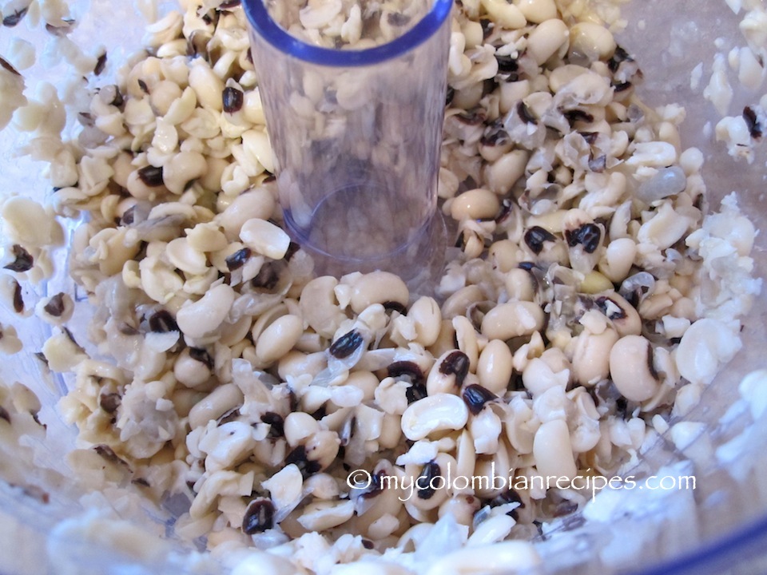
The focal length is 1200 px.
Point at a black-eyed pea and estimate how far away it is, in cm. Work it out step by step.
Position in the image: (434, 416)
Opposite edges: (401, 425), (466, 406)
Apparent size = √((466 − 401)² + (425 − 406)²) = 68 px
Physical size ≈ 1.2 cm
Depth = focal length × physical size ÷ apparent size = 1200 × 1.2 ÷ 68 = 21.2 cm
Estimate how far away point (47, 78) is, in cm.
25.6
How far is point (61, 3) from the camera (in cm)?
25.4
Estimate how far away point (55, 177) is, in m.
0.246
